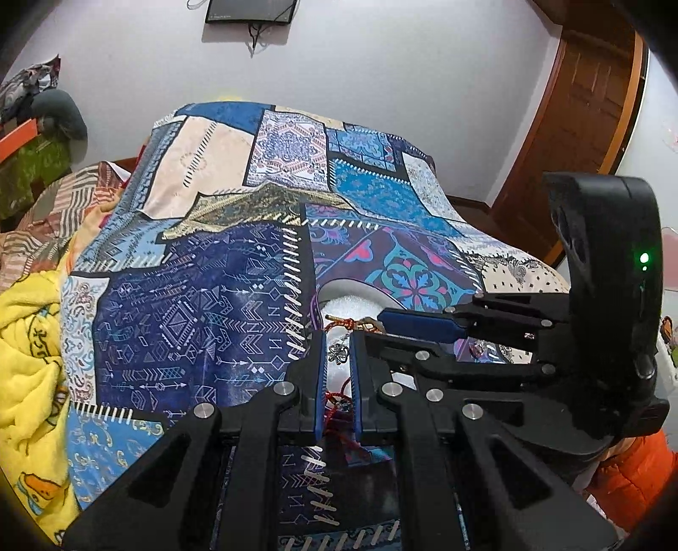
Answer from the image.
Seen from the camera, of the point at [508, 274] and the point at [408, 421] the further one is the point at [508, 274].
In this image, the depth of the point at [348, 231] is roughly 27.0 centimeters.
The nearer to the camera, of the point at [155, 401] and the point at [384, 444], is the point at [384, 444].
